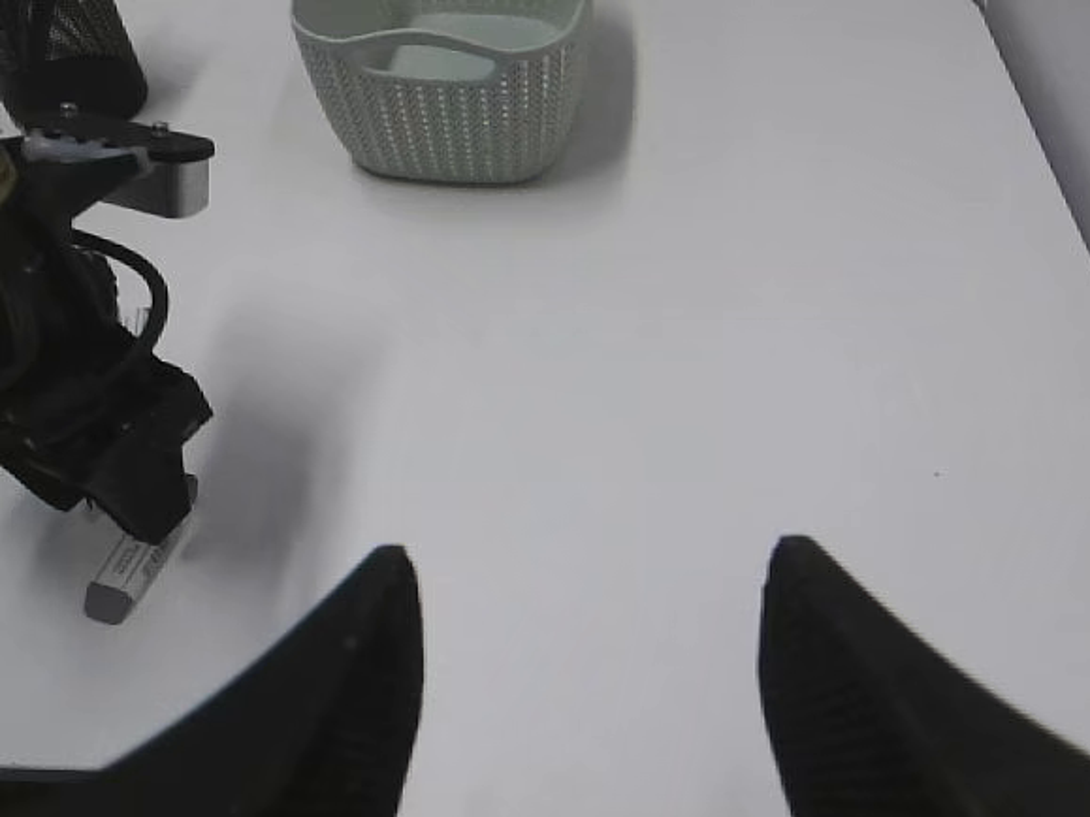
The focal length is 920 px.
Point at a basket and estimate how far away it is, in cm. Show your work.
Pixel: (437, 89)
Opposite edges: (317, 92), (580, 92)
Apparent size = 580 − 317 = 263 px
Real size ≈ 13.6 cm
Depth = focal length × real size / apparent size = 920 × 13.6 / 263 = 47.6 cm
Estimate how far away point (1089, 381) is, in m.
0.44
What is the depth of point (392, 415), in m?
0.42
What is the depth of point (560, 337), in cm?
44.8
